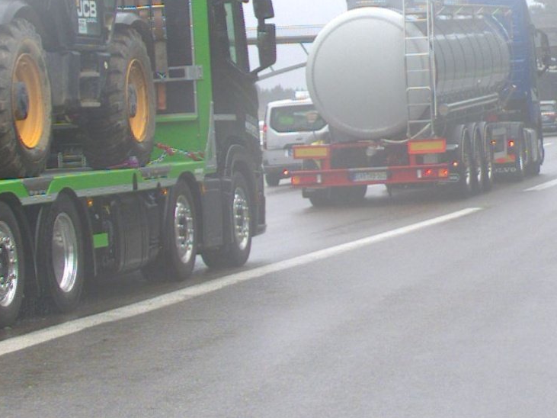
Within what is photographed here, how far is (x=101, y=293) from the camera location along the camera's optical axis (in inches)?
808

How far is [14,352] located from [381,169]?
76.3 feet

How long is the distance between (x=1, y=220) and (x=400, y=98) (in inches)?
865

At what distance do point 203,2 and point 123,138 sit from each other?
2.65 meters

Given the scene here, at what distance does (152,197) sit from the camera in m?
21.2

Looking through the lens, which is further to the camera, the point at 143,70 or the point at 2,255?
the point at 143,70

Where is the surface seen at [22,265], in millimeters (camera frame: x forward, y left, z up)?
(18280, 1774, -389)

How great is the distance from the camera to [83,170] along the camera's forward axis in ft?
64.4

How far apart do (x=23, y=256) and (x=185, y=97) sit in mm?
5534

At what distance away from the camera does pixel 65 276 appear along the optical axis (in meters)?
19.1

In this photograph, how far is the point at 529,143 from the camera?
45.7 metres

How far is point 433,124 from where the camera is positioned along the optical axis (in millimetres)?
39326

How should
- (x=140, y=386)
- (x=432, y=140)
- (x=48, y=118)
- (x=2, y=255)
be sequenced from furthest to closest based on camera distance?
(x=432, y=140)
(x=48, y=118)
(x=2, y=255)
(x=140, y=386)

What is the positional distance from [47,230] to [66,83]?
1753 millimetres

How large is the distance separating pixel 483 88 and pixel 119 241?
23.6 meters

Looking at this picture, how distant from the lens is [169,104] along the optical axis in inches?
875

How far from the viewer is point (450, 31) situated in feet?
129

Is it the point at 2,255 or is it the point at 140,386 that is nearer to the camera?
the point at 140,386

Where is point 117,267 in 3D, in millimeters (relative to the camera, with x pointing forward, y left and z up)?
(20655, 1265, -457)

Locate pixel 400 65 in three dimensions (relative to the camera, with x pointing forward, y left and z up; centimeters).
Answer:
(3921, -183, 214)

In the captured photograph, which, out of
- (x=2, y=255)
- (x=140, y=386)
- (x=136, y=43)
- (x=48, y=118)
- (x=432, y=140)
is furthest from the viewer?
(x=432, y=140)

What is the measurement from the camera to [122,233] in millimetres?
20634

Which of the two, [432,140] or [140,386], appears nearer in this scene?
[140,386]
